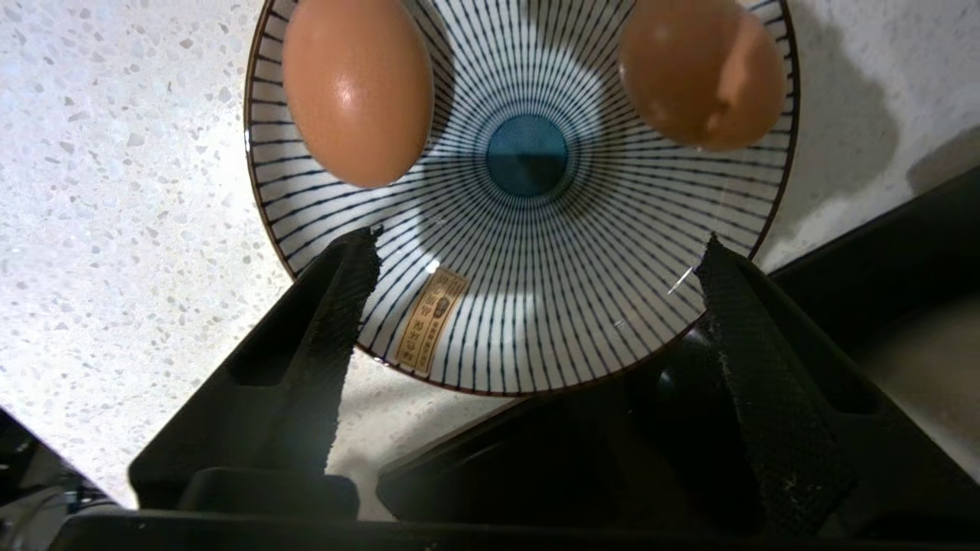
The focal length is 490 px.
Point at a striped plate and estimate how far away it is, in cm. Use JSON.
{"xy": [536, 321], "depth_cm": 19.7}
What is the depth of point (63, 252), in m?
0.182
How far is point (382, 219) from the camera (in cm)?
17.6
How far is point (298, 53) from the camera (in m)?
0.133
